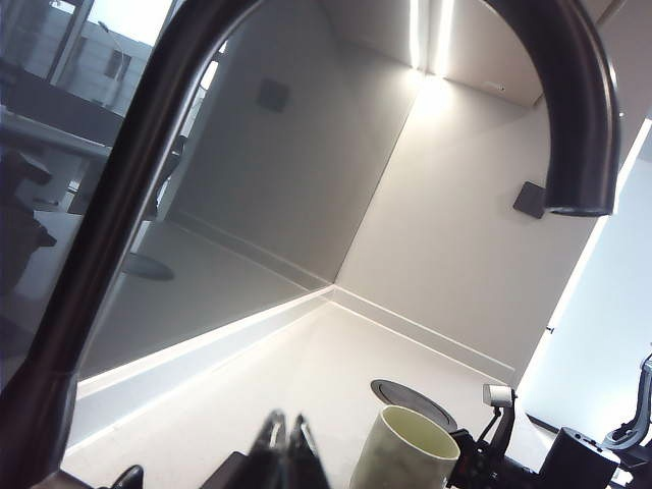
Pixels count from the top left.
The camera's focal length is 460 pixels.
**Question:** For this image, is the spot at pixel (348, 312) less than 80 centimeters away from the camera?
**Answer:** no

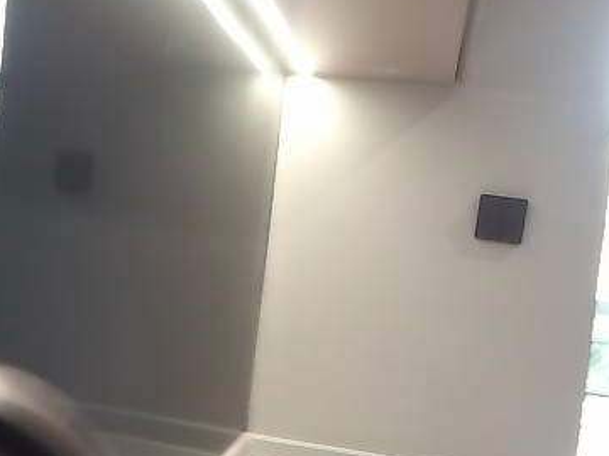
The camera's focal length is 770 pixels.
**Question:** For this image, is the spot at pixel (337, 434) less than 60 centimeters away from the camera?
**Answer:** no

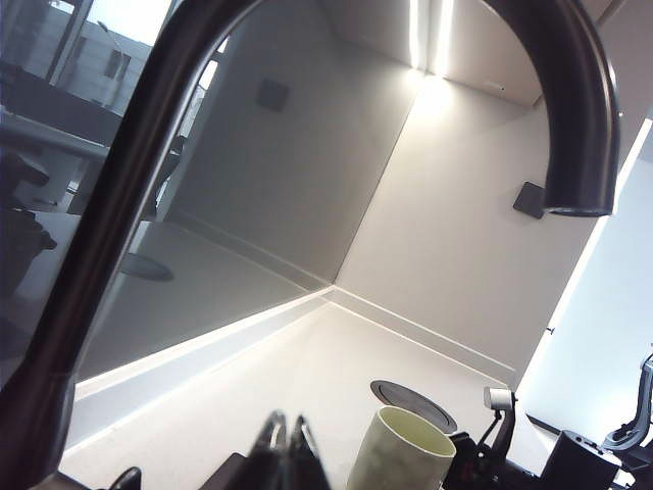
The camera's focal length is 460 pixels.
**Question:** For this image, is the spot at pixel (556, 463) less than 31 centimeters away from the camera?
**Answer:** no

